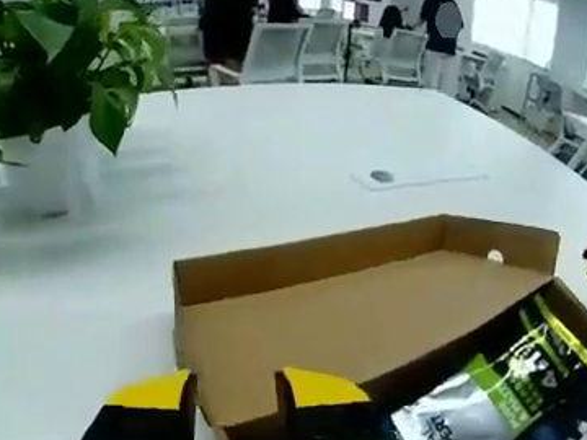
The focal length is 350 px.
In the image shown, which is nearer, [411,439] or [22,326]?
[411,439]

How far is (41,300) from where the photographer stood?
0.270 m

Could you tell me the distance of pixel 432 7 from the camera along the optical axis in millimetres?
2847

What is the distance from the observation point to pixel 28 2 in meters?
0.209

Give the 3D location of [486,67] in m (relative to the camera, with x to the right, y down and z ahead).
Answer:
(2.699, -2.008, 3.818)

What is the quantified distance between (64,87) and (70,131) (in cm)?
6.5

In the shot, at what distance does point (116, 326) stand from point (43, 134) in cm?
22.6

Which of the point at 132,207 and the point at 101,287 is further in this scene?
the point at 132,207

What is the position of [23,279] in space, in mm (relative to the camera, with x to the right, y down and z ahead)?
(-289, 66, 286)

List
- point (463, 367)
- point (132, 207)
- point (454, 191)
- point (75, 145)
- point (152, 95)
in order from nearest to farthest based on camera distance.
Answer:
point (463, 367)
point (75, 145)
point (132, 207)
point (454, 191)
point (152, 95)

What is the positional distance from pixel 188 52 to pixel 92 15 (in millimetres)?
2769

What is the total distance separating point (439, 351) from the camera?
18.4cm

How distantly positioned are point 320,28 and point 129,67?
2263 millimetres

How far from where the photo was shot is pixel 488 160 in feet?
2.179

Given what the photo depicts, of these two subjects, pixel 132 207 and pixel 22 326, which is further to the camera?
pixel 132 207

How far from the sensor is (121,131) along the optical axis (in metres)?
0.296

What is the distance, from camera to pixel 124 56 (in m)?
0.357

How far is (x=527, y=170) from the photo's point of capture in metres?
0.663

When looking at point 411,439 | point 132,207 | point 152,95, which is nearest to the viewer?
point 411,439

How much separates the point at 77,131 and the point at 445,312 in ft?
1.352

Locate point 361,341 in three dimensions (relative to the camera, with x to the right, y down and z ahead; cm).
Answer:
(4.4, 7.5, 20.4)

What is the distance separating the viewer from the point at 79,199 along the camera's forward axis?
392mm

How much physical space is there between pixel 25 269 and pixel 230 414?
0.314 metres
